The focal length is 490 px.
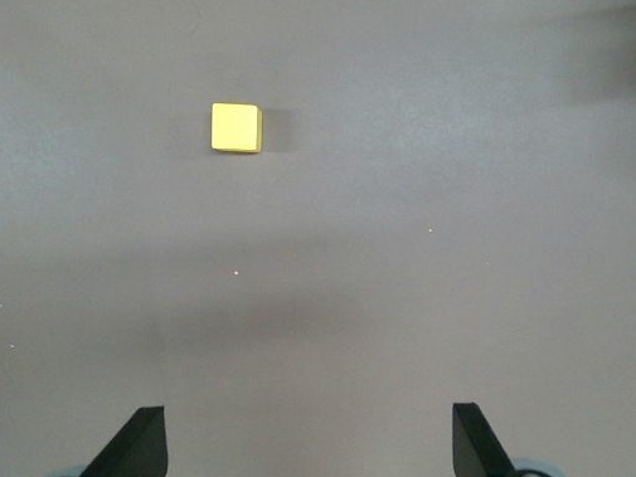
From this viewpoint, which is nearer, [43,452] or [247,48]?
[247,48]

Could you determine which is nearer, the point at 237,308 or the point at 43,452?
the point at 237,308

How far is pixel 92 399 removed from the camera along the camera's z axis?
0.66 metres

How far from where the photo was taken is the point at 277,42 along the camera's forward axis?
1.891 feet

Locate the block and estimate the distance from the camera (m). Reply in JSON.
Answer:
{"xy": [236, 129], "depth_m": 0.544}

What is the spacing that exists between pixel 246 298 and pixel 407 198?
0.778 feet

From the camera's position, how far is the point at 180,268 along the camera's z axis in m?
0.62

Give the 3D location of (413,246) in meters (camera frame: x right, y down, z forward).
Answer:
(0.118, 0.009, 0.596)

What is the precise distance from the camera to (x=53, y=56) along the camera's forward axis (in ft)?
1.96

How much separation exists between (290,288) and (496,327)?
0.26m

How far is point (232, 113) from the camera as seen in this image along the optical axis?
1.778 ft

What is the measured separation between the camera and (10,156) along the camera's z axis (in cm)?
61.9

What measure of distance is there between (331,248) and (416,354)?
0.566ft

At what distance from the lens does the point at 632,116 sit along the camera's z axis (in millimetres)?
556

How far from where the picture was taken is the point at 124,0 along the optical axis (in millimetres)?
583

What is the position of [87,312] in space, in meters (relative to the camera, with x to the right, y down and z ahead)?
(-0.296, 0.096, 0.639)

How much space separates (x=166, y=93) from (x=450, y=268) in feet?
1.33
